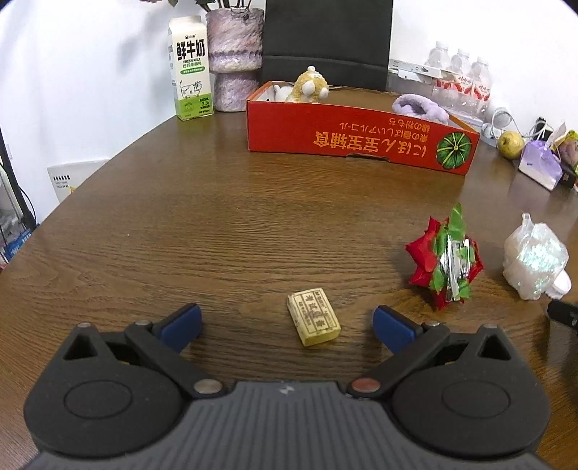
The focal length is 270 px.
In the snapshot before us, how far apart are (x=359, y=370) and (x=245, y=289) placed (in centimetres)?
8.8

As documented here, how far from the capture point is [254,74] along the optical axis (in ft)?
1.624

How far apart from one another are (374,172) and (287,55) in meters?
0.337

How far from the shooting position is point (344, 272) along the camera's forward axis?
18.7cm

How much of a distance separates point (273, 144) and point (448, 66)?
52.8 cm

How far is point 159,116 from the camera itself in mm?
654

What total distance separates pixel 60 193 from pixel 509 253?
4.498ft

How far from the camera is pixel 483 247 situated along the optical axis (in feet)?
0.696

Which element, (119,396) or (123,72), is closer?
(119,396)

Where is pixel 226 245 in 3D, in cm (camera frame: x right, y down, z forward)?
(-4.8, 0.3, 20.6)

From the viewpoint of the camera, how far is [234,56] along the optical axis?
0.443 m

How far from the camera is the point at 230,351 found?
13.9 centimetres

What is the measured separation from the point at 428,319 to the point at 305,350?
8.4 cm

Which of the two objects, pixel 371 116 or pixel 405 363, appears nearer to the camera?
pixel 405 363

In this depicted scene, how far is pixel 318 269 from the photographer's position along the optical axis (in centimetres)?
18.9

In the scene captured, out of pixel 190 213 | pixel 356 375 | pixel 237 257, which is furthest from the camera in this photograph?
pixel 190 213

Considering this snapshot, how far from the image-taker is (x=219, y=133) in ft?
1.371

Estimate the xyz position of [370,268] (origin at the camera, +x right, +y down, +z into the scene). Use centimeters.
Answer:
(6.1, 2.0, 19.0)

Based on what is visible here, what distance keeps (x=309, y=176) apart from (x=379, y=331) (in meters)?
0.205

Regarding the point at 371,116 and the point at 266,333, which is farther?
the point at 371,116

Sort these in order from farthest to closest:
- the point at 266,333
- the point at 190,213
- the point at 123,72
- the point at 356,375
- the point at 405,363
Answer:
the point at 123,72, the point at 190,213, the point at 266,333, the point at 356,375, the point at 405,363

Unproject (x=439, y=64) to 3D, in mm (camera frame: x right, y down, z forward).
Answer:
(365, -425, 466)

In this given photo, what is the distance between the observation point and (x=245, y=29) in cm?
40.8
